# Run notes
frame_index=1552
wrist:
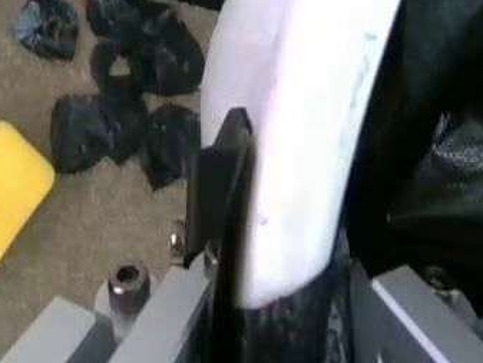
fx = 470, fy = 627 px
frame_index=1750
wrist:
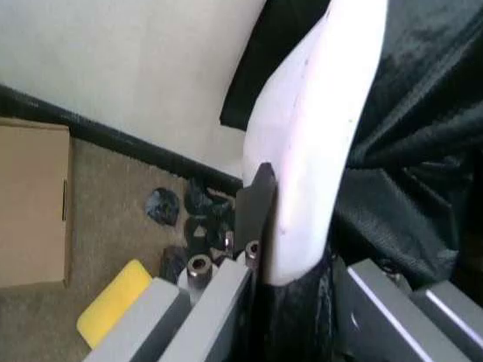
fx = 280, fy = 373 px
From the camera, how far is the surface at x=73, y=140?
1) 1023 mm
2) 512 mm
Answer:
2
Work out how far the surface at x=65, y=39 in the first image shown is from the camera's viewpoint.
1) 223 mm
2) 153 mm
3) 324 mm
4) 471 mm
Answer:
4
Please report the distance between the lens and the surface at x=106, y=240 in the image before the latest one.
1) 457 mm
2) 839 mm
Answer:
1
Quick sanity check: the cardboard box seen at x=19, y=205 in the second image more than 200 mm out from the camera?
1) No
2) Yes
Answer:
2
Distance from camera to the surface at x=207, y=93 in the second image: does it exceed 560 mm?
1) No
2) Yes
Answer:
1
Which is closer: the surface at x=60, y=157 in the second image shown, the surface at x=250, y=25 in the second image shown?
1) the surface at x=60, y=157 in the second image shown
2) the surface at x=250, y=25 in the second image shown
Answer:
2
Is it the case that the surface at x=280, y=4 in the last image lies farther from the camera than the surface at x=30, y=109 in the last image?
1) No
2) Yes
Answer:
1
